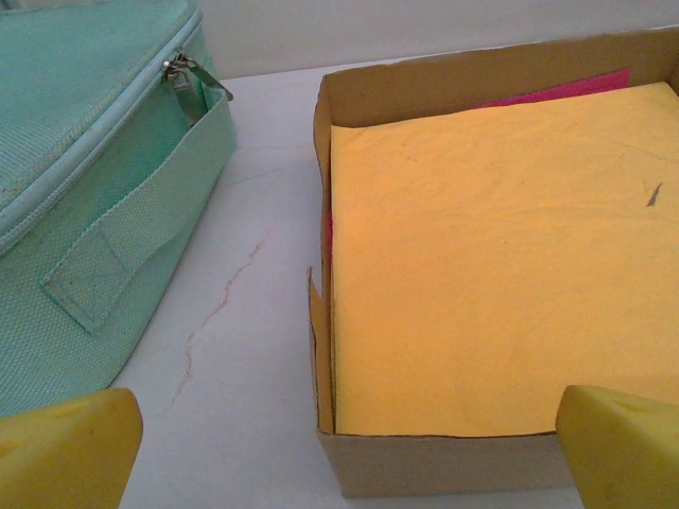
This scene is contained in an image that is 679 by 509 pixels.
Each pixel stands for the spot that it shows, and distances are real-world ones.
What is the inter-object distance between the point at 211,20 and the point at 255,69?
0.058 meters

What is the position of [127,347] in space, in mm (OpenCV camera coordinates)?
(-97, 42, 188)

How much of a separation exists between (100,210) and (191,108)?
0.088m

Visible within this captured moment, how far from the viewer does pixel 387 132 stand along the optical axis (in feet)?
0.821

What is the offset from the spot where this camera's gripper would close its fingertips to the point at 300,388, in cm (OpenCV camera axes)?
(-1.8, 2.1, 7.9)

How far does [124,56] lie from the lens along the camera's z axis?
0.212 metres

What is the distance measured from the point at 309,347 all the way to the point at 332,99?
0.481ft

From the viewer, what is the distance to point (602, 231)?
18.2cm

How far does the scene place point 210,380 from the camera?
0.593 feet

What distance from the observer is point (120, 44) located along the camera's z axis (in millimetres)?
226

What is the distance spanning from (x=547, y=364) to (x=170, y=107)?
20.8 centimetres

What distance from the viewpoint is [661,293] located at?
15.7 centimetres

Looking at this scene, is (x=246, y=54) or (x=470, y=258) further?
(x=246, y=54)

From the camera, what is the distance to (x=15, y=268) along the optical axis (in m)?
0.136

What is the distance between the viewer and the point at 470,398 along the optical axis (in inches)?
5.55

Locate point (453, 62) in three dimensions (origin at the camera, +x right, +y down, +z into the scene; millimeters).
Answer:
(65, -110, 237)

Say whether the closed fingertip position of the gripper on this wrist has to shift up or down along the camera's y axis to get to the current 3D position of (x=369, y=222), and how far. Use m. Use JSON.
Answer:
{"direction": "up", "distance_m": 0.050}

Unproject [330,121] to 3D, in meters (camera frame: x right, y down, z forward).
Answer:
(-0.006, -0.080, 0.253)

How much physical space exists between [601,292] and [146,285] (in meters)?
0.197

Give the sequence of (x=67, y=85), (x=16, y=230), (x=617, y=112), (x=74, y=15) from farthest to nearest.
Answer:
(x=74, y=15)
(x=617, y=112)
(x=67, y=85)
(x=16, y=230)

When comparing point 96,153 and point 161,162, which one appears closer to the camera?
point 96,153

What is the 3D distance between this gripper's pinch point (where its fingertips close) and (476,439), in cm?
3.2

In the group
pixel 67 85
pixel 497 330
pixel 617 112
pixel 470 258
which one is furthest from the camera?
pixel 617 112

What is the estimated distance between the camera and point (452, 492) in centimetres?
13.7

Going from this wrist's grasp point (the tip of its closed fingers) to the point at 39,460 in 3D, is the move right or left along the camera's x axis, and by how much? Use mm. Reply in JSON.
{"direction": "left", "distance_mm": 49}

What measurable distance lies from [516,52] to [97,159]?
22.3cm

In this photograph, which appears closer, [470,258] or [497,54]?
[470,258]
